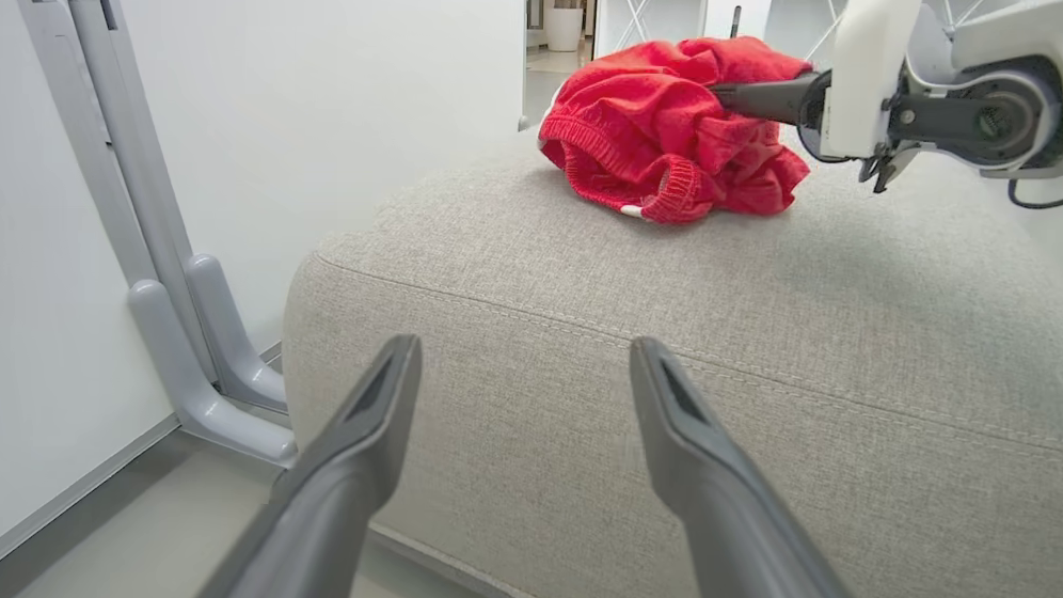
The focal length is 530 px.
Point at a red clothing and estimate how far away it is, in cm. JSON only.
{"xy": [659, 156], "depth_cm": 33.4}
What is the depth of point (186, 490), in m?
0.588
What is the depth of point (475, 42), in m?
1.040
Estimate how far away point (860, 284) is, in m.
0.282
